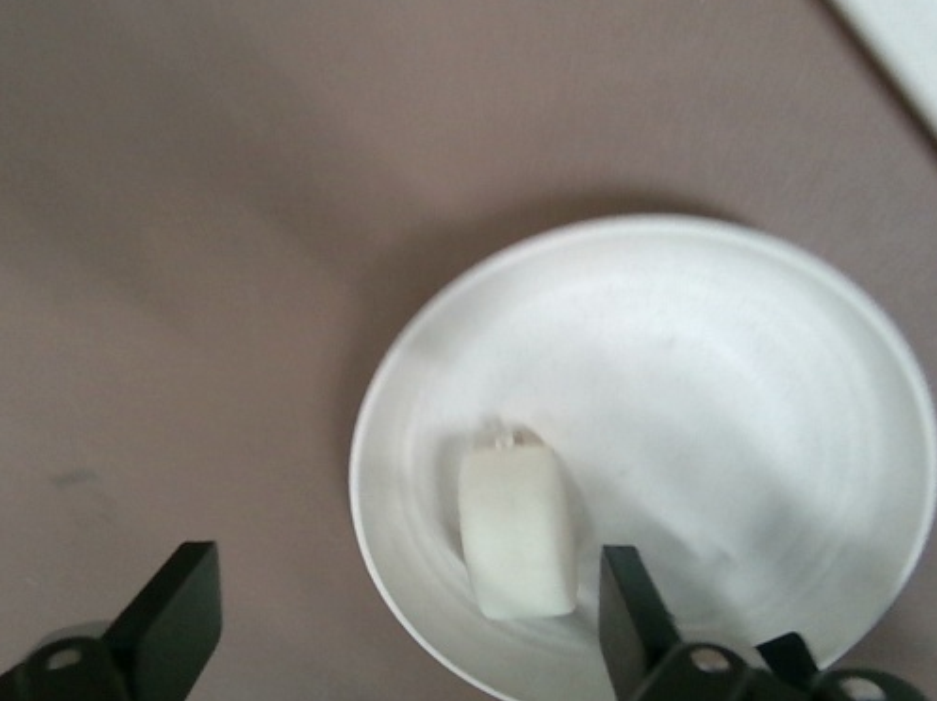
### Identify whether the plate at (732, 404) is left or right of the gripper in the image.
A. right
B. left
A

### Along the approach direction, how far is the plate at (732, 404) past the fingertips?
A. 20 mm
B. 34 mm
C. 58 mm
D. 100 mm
D

